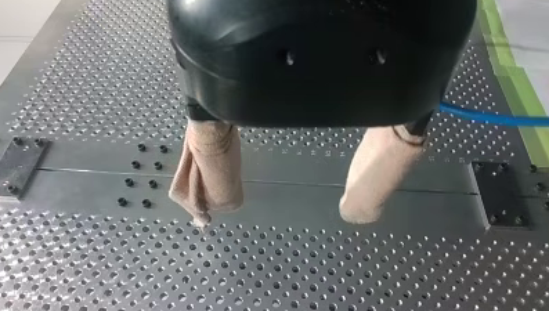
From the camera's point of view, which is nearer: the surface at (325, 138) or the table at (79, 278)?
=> the table at (79, 278)
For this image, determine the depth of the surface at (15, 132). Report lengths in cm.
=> about 60.1 cm
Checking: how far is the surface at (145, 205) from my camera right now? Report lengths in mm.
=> about 519 mm
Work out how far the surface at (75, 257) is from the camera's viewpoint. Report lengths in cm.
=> about 47.6 cm
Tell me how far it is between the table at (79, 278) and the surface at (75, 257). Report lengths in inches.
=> about 1.1 in
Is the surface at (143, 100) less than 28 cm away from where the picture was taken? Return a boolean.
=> false
